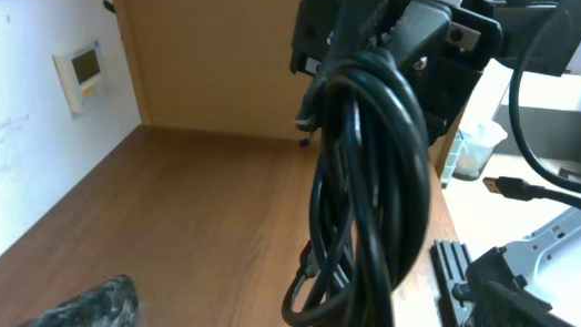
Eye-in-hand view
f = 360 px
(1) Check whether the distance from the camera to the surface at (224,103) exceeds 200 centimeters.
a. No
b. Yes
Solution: a
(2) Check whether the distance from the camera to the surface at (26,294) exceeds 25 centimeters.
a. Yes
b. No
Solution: a
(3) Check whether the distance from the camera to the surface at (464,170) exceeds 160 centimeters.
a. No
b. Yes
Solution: b
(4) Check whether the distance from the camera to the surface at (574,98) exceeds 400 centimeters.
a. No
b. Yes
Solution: a
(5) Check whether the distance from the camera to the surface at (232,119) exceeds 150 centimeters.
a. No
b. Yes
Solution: a
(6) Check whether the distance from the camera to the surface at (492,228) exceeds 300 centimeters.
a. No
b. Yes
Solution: a
